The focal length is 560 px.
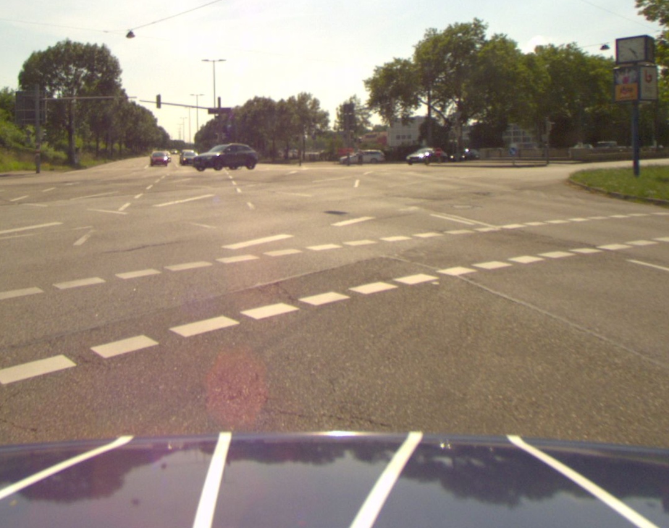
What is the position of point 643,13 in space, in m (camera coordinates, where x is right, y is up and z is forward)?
(17.00, 14.20, 33.32)

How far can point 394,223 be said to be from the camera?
39.1ft

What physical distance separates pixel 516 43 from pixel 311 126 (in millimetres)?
29972

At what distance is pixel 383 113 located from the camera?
7131 centimetres

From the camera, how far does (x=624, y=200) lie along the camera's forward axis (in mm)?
17676

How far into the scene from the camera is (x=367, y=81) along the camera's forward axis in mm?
74224

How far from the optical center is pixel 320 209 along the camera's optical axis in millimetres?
13968

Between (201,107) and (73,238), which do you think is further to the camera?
(201,107)

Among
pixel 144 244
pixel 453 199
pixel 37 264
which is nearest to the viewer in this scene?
pixel 37 264

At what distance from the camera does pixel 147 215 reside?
12.4 meters

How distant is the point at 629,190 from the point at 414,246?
11623 mm

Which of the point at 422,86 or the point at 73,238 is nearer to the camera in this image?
the point at 73,238

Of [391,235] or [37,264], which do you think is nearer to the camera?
[37,264]

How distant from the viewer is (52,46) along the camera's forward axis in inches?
1920

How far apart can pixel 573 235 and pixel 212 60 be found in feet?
153

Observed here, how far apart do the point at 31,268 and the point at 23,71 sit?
175 feet

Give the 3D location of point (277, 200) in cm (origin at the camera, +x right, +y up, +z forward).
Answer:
(-169, 179, 1581)

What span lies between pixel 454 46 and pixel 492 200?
59308mm

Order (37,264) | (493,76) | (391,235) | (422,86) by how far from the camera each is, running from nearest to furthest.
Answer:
(37,264), (391,235), (493,76), (422,86)

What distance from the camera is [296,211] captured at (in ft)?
44.3

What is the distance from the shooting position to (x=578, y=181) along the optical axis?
75.2 feet

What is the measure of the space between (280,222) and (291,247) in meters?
2.67

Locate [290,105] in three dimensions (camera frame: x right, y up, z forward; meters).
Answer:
(-6.07, 20.73, 71.88)
